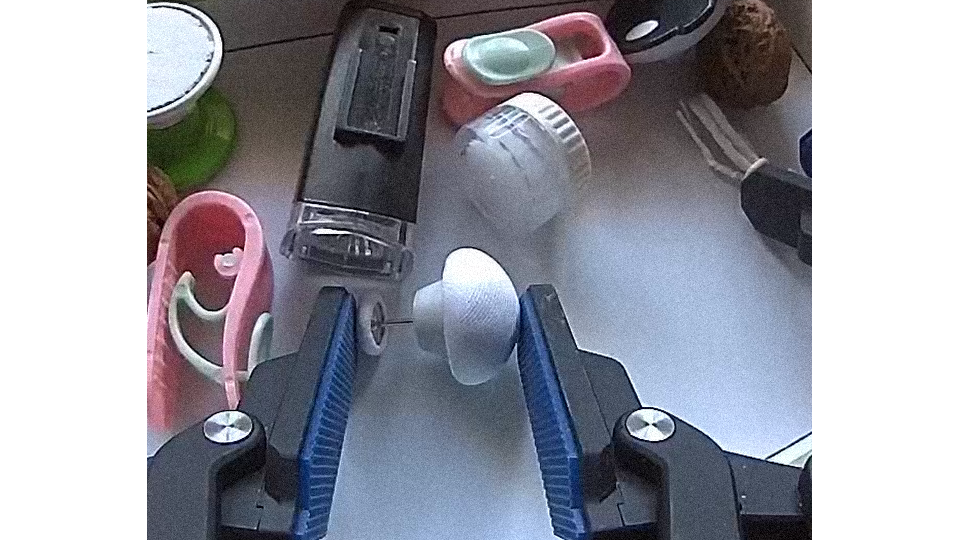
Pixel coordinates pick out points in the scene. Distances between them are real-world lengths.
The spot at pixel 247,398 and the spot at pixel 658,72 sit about 145 mm from each other.
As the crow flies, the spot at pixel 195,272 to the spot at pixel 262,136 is 44 mm.
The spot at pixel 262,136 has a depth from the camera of 148 mm.
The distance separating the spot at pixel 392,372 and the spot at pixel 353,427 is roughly 14 mm.
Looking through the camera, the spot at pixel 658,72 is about 176 mm away.
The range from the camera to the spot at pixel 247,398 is 90 mm.
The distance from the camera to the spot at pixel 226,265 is 116 mm.
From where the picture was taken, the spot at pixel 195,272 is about 120 mm away.
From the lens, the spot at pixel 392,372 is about 131 mm away.
